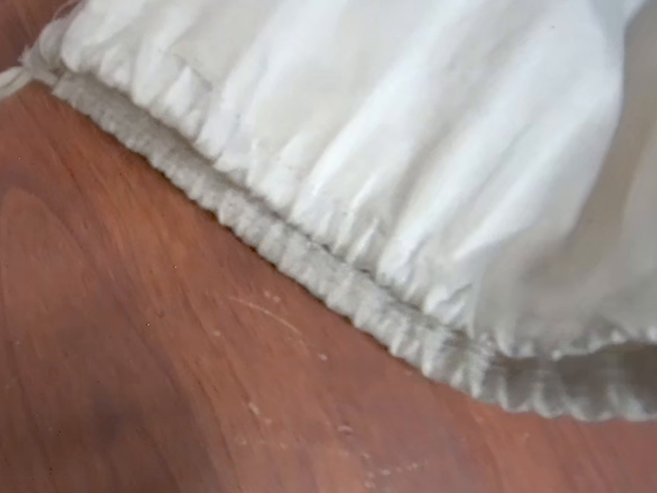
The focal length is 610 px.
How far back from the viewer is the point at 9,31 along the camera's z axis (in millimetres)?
141

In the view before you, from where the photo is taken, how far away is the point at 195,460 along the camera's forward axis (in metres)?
0.138

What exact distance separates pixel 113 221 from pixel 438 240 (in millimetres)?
77

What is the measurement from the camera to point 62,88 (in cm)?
14.0

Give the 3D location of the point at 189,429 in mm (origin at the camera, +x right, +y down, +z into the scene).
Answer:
(-32, 40, 139)

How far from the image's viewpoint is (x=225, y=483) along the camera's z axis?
0.460ft

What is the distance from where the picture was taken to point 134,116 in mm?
141

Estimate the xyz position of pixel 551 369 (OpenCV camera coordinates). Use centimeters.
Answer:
(4.9, 2.8, 17.0)

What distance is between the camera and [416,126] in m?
0.155

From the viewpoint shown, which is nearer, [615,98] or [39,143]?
[39,143]

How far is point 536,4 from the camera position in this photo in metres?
0.168

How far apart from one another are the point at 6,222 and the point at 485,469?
0.131 m

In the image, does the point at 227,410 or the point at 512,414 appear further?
the point at 512,414

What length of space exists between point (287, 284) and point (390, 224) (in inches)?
1.10

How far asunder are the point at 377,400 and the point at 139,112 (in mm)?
89

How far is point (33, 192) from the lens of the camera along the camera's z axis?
0.134m

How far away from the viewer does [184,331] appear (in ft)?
0.472

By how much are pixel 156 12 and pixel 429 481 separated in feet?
0.403

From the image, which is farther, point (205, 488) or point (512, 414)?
point (512, 414)

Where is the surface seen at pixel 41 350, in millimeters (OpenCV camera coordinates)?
(-65, 23, 127)

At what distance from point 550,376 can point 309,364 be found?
5.7 centimetres
